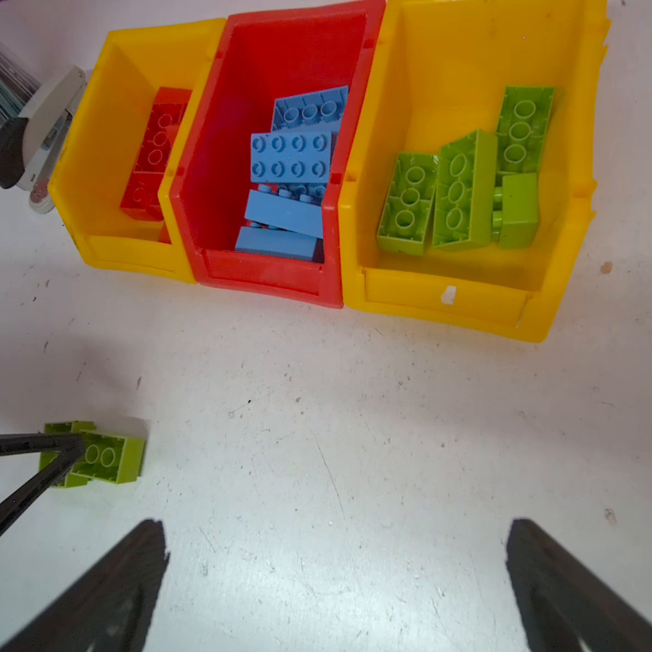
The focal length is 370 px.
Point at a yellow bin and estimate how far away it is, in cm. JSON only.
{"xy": [457, 49], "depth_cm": 24.2}
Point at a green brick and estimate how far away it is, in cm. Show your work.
Location: (413, 184)
Opposite edges: (398, 251), (417, 153)
Span in the image = sqrt((417 - 398)^2 + (251 - 153)^2) = 100 px
True span ≈ 7.0 cm
Distance from the camera = focal length * true span / span in the image = 370 * 7.0 / 100 = 25.9 cm
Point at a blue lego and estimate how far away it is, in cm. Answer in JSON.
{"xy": [317, 108], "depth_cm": 30.4}
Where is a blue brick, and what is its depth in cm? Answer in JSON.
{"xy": [281, 212], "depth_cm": 25.6}
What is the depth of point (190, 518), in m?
0.274
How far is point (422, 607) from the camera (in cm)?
21.9
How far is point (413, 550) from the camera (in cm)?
22.7
